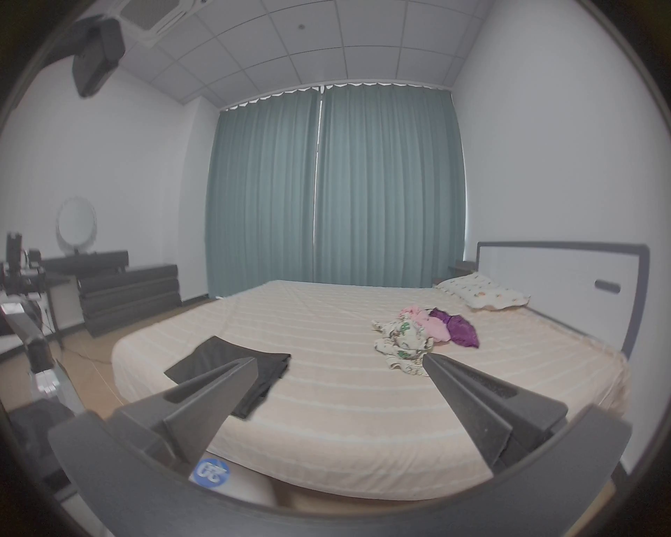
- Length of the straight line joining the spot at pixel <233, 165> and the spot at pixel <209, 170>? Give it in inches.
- Roughly 18.1 inches
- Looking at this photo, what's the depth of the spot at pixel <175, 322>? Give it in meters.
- Roughly 0.644 meters
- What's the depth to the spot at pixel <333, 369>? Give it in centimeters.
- Roughly 48.6 centimeters
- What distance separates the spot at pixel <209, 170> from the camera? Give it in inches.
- Roughly 82.8 inches
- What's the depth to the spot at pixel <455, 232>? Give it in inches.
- Roughly 69.5 inches
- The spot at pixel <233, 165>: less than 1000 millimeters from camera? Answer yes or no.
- No
